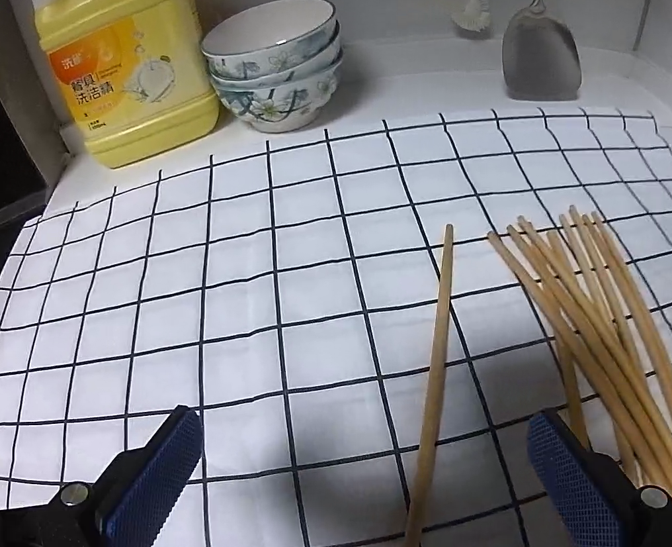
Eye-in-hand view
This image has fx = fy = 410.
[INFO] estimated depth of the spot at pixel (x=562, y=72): 33.0 centimetres
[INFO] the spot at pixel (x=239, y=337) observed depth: 21.9 centimetres
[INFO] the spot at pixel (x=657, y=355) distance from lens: 17.8 centimetres
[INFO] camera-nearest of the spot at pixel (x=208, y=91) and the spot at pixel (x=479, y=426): The spot at pixel (x=479, y=426)
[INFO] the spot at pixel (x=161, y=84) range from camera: 30.1 centimetres
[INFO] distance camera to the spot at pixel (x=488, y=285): 22.4 centimetres
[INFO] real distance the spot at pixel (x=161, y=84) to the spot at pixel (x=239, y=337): 23.7 centimetres
